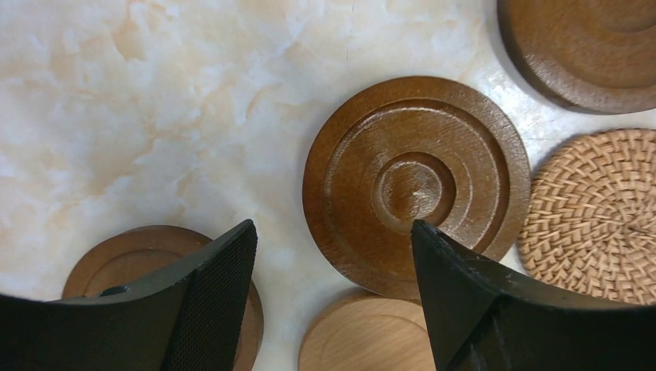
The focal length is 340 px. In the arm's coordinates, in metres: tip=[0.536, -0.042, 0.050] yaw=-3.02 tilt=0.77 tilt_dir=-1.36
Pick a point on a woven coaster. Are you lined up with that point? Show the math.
Woven coaster: pixel (589, 231)
Going straight down, the gripper lands at: (336, 219)
Offset right in the image ~ 0.126 m
Offset up in the image ~ -0.004 m
Image right, in the arm's axes = (cos(yaw), sin(yaw)) = (cos(-3.02), sin(-3.02)) = (-0.993, -0.121)
Image up, in the arm's axes = (-sin(yaw), cos(yaw)) = (0.121, -0.993)
Move = offset right * image right + offset up * image up = 0.126 * (-0.993, -0.121) + (-0.004) * (0.121, -0.993) = (-0.126, -0.011) m
Target = tip + move = (0.536, -0.042) + (-0.126, -0.011) = (0.410, -0.053) m
Distance to move = sqrt((-0.126)**2 + (-0.011)**2) = 0.126 m
Lined up (within 0.02 m)? 0.126 >= 0.02, so no
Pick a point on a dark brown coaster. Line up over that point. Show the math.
Dark brown coaster: pixel (138, 251)
Going straight down, the gripper lands at: (336, 219)
Offset right in the image ~ -0.104 m
Offset up in the image ~ -0.019 m
Image right, in the arm's axes = (cos(yaw), sin(yaw)) = (cos(-3.02), sin(-3.02)) = (-0.993, -0.121)
Image up, in the arm's axes = (-sin(yaw), cos(yaw)) = (0.121, -0.993)
Move = offset right * image right + offset up * image up = -0.104 * (-0.993, -0.121) + (-0.019) * (0.121, -0.993) = (0.101, 0.031) m
Target = tip + move = (0.536, -0.042) + (0.101, 0.031) = (0.637, -0.011) m
Distance to move = sqrt(0.101**2 + 0.031**2) = 0.106 m
Lined up before moving (within 0.02 m)? 0.106 >= 0.02, so no
